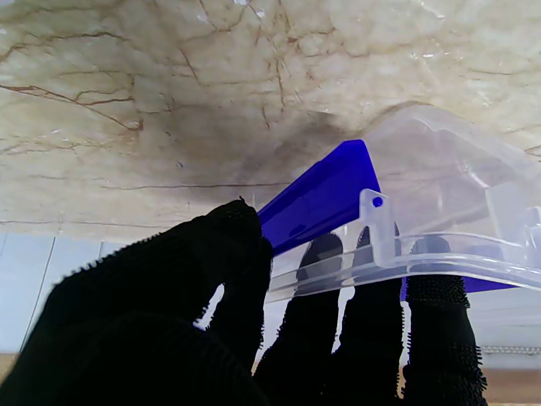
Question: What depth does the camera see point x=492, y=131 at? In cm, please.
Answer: 13.0 cm.

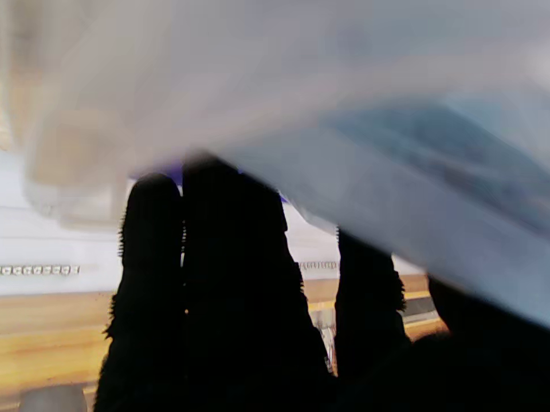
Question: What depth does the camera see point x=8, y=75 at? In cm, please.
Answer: 14.7 cm.

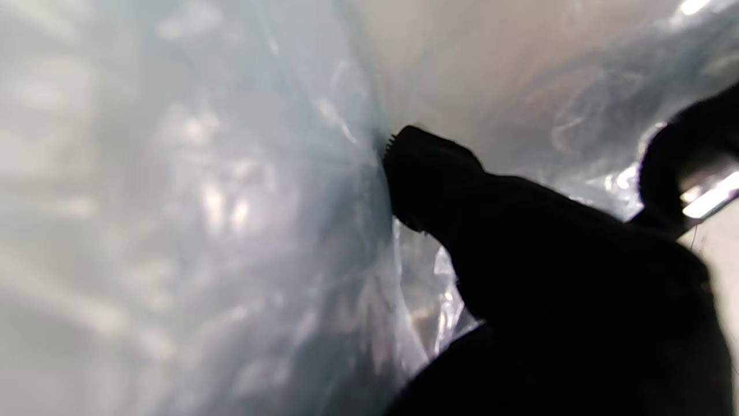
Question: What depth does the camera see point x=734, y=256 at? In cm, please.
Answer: 63.3 cm.

